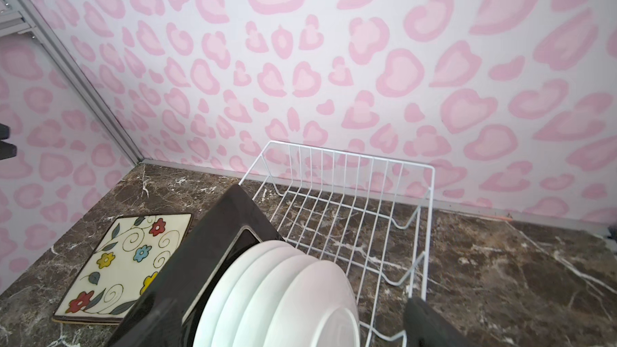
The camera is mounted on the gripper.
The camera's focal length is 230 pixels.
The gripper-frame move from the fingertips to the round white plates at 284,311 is 7 mm to the left, 115 mm down and 81 mm forward.
